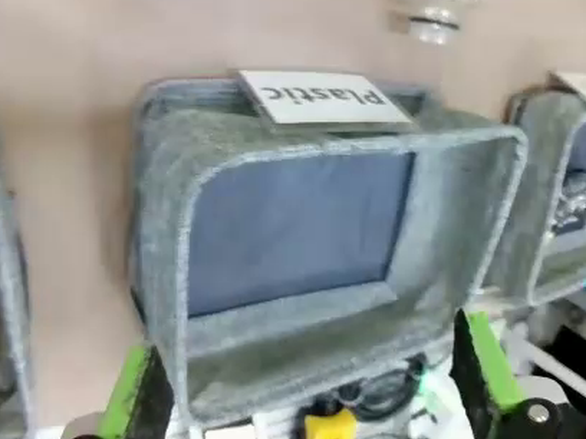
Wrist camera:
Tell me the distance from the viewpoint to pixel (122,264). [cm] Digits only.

38.4

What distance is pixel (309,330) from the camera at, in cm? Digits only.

47.6

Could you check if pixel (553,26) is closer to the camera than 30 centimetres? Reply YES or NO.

NO

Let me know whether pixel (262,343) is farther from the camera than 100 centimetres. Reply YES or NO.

NO

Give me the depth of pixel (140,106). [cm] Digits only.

33.8

